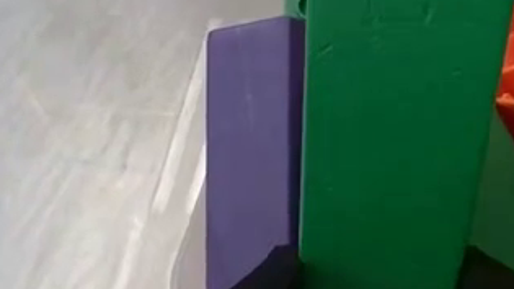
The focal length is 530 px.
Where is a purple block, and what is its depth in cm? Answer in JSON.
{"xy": [255, 152], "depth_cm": 12.0}
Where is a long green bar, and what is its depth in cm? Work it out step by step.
Position in the image: (413, 129)
Endpoints: (304, 128), (488, 134)
Span in pixels = sqrt((488 - 304)^2 + (134 - 128)^2) = 184 px
Actual span: about 3.0 cm
Depth = focal length * actual span / span in pixels = 530 * 3.0 / 184 = 8.6 cm
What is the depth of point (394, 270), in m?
0.095
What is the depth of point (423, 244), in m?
0.092
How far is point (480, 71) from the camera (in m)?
0.080
